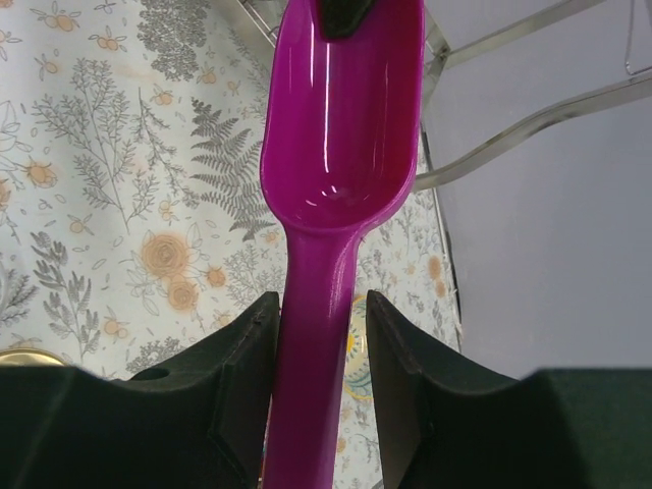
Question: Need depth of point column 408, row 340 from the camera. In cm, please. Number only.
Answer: 9.6

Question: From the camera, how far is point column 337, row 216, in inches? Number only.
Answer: 5.4

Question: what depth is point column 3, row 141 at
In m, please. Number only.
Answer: 0.301

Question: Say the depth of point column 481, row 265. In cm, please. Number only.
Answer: 71.2

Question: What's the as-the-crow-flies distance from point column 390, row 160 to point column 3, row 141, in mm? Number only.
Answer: 315

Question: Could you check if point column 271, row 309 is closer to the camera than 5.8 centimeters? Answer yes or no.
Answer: No

